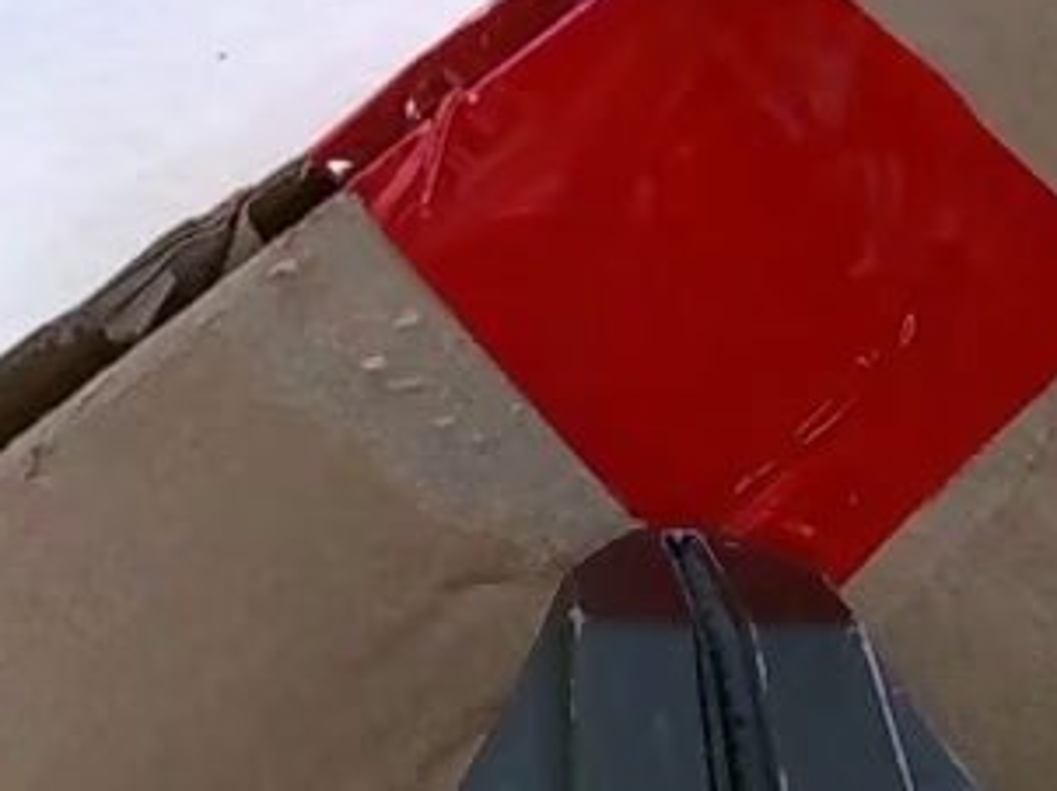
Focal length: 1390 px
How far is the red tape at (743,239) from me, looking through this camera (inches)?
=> about 4.5 inches
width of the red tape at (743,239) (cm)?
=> about 5.0 centimeters
